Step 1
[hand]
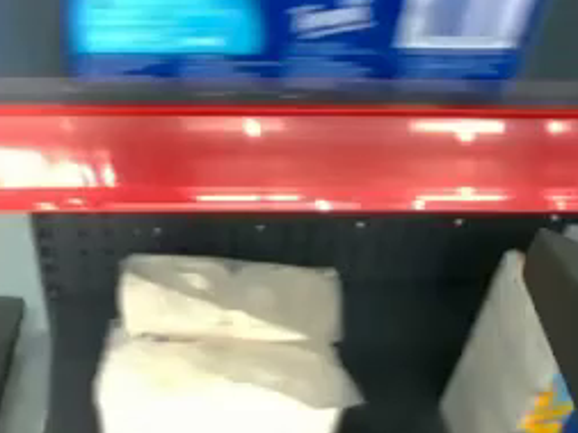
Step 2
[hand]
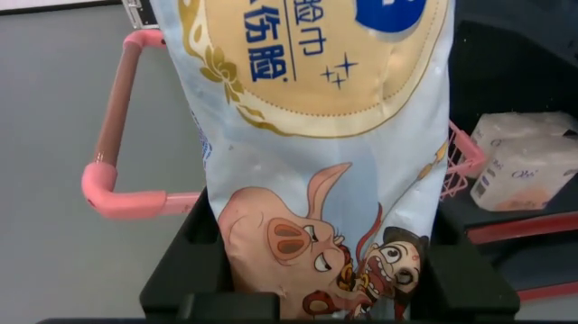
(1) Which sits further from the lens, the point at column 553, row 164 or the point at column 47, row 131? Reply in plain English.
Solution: Of the point at column 47, row 131 and the point at column 553, row 164, the one farther from the camera is the point at column 47, row 131.
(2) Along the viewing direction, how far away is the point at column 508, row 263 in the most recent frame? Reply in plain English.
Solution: Seen from the camera, the point at column 508, row 263 in the most recent frame lies at a depth of 38.3 inches.
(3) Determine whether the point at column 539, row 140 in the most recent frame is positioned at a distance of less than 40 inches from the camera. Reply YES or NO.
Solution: YES.
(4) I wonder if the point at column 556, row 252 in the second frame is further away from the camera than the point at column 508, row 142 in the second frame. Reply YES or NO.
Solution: YES.
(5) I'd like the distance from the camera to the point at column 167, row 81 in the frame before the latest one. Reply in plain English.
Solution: The point at column 167, row 81 in the frame before the latest one lies at roughly 10.7 inches from the camera.
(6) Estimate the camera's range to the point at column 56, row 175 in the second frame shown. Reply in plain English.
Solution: Along the camera's viewing axis, the point at column 56, row 175 in the second frame shown is 59.0 inches out.
